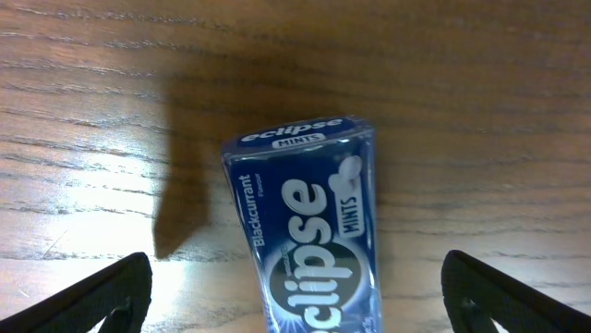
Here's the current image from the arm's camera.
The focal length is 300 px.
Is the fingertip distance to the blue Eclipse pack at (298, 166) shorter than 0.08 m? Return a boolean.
True
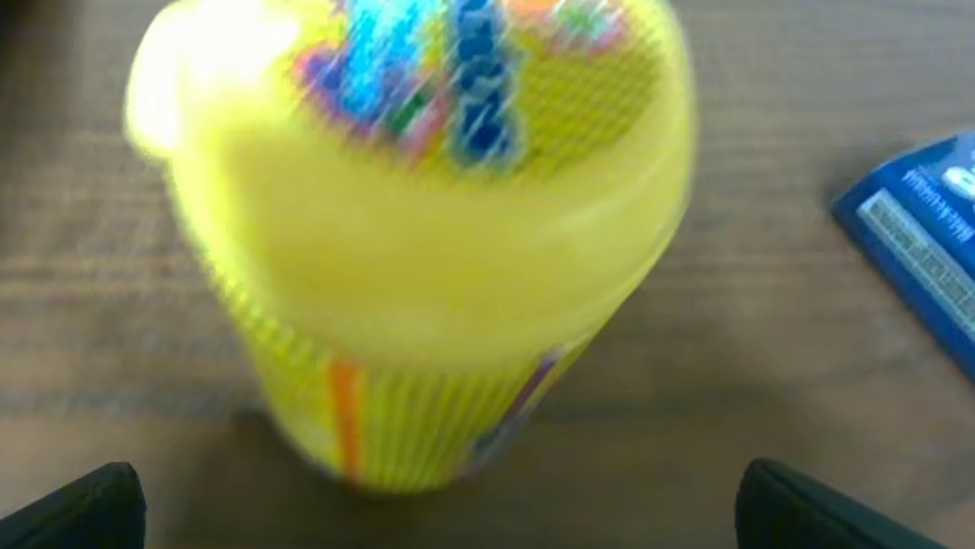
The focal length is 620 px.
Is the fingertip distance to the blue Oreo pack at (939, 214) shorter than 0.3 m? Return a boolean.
True
